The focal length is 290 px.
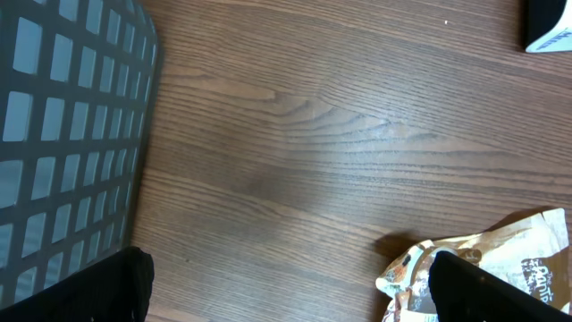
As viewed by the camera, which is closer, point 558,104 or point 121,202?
point 121,202

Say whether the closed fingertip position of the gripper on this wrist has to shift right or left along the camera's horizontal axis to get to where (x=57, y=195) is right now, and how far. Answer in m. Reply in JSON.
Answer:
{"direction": "left", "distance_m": 0.152}

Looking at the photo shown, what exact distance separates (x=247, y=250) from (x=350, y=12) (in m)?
0.296

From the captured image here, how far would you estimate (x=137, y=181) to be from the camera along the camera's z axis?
1.085 feet

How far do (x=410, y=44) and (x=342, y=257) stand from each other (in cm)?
25.2

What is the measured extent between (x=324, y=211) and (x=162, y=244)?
0.199 metres

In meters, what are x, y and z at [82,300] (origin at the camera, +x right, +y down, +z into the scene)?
(-0.048, 0.032, 0.067)

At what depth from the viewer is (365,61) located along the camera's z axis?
322 mm

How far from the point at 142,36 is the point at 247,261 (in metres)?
0.264

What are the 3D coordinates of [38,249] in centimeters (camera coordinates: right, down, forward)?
(-15.9, 5.6, 18.4)

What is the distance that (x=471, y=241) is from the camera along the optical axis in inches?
12.98

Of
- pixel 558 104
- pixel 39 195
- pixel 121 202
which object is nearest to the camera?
pixel 39 195

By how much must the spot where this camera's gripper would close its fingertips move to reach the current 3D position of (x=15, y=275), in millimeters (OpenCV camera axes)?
(-159, 33, 74)

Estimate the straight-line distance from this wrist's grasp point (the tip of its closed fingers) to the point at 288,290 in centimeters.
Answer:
27.7

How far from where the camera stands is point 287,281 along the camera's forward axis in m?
0.344

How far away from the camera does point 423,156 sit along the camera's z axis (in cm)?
32.7

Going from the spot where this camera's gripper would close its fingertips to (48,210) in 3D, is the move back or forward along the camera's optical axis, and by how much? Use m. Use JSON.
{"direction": "forward", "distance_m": 0.092}

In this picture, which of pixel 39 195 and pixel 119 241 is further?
pixel 119 241

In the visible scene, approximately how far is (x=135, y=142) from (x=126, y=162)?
0.078 feet

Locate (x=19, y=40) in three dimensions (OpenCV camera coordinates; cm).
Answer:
(-13.5, -6.1, 14.5)

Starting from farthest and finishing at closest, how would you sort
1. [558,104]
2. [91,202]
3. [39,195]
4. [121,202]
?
[558,104] > [121,202] > [91,202] > [39,195]

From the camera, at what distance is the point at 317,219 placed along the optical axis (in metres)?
0.337

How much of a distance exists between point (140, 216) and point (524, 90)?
0.461m

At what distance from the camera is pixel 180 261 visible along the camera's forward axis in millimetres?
349

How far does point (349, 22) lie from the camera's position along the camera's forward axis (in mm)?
320

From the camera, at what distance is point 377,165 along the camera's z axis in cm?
33.0

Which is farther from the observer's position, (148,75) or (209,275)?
(209,275)
